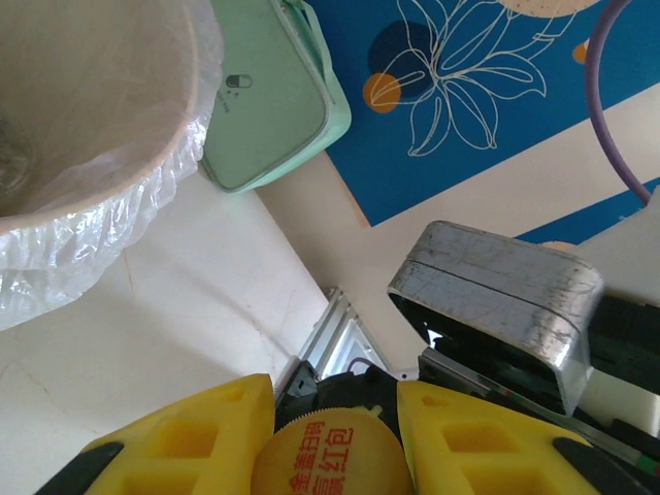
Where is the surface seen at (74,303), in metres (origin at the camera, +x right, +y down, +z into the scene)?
(-0.246, 0.055, 0.386)

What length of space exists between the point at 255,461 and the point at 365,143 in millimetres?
649

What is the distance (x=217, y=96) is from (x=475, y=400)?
0.584 meters

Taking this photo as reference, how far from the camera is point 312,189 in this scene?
0.739m

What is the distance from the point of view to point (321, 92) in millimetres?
516

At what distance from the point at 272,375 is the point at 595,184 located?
0.550 m

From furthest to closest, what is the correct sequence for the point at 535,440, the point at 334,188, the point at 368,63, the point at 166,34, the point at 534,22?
the point at 334,188 > the point at 368,63 > the point at 534,22 > the point at 166,34 > the point at 535,440

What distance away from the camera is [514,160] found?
2.039 ft

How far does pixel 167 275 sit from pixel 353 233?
361 mm

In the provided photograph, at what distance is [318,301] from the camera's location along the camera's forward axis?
729mm

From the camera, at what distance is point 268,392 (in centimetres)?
8.3

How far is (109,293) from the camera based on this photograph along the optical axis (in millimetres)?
419

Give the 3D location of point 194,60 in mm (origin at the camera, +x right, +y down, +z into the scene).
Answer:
(-59, -81, 176)

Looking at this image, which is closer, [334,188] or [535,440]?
[535,440]

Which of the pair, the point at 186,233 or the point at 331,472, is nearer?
the point at 331,472

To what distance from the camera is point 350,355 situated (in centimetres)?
74.3

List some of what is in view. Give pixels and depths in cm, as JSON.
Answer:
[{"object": "yellow-capped bottle", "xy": [328, 459], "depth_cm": 6.9}]

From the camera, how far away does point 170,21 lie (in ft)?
0.609
